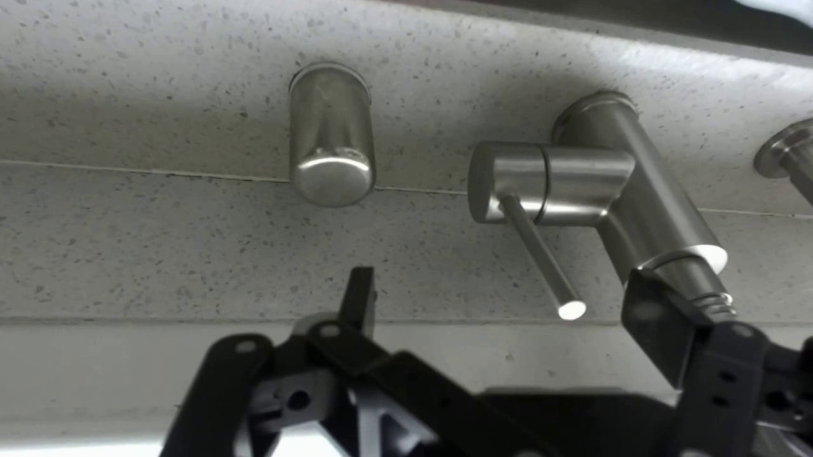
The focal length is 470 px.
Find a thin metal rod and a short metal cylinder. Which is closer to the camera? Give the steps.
Thin metal rod: pixel (539, 254), depth ≈ 19.6 cm
Short metal cylinder: pixel (333, 140), depth ≈ 21.9 cm
Depths: 19.6 < 21.9
Closer to the camera: thin metal rod
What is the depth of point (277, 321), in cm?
24.5
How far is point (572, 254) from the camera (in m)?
0.318
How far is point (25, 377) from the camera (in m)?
0.203
